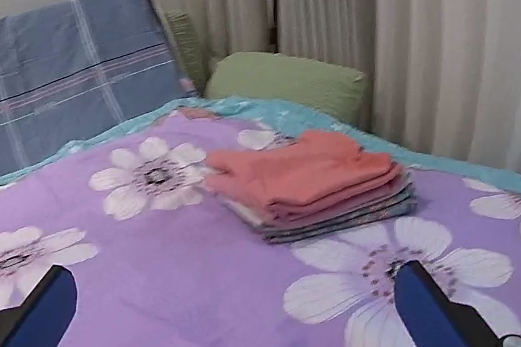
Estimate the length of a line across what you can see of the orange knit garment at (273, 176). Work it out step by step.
Actual span ≈ 23.1 cm
Endpoints: (212, 190), (379, 153)
Apparent span = √((379 − 212)² + (190 − 153)²) = 171 px
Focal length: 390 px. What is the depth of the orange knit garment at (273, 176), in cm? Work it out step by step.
Distance from the camera = focal length × actual span ÷ apparent span = 390 × 23.1 ÷ 171 = 52.7 cm
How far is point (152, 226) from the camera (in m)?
0.53
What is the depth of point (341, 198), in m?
0.43
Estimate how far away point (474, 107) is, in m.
0.88
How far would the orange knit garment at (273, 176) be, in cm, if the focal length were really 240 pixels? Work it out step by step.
Distance from the camera = focal length × actual span ÷ apparent span = 240 × 23.1 ÷ 171 = 32.4 cm
